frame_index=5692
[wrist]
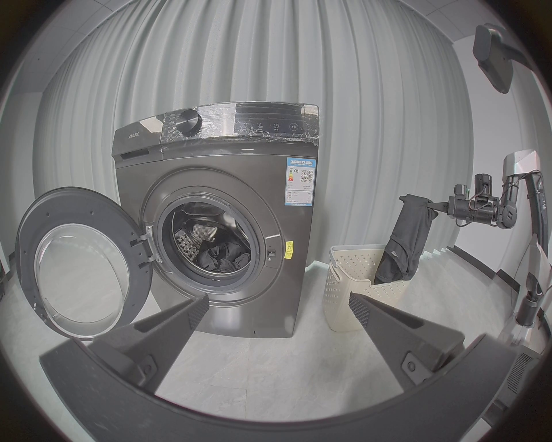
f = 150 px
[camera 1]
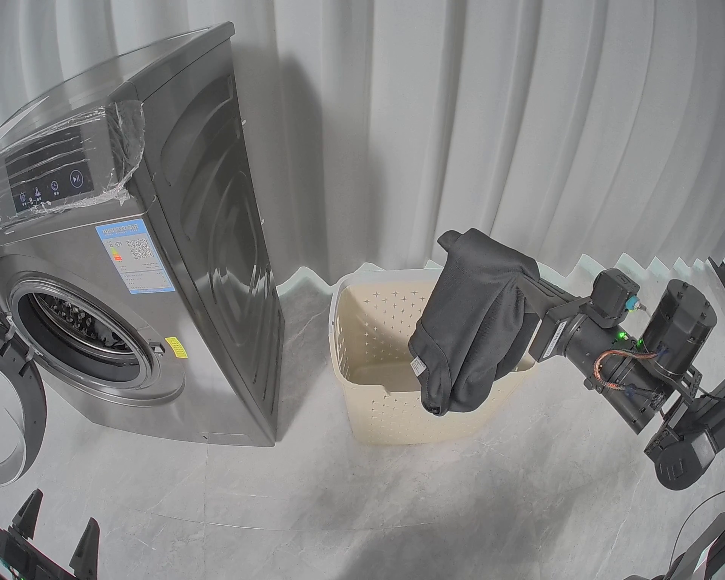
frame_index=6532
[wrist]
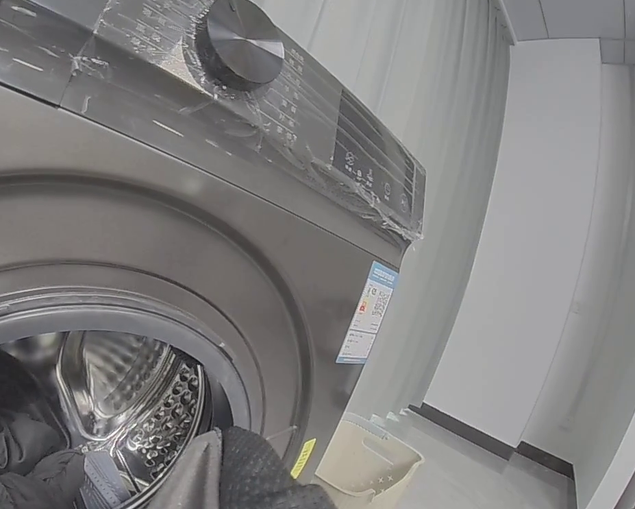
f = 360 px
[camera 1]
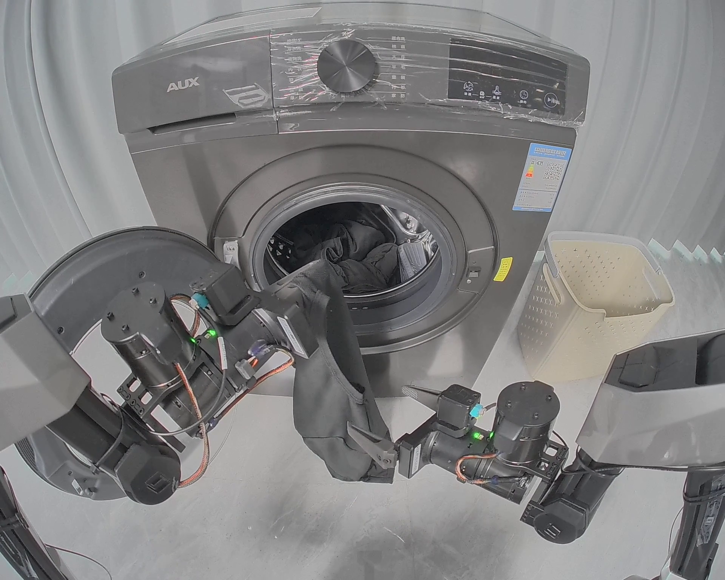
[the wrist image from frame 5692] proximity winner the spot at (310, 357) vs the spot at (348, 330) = spot at (310, 357)
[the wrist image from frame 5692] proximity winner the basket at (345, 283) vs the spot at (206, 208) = basket at (345, 283)
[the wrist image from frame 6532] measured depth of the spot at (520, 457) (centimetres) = 215.4
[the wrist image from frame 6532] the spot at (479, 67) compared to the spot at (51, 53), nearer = spot at (51, 53)
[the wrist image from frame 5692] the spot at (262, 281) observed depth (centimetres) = 43.5
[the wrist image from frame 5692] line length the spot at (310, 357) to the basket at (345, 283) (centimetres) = 35.5
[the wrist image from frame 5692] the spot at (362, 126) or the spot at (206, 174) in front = spot at (206, 174)
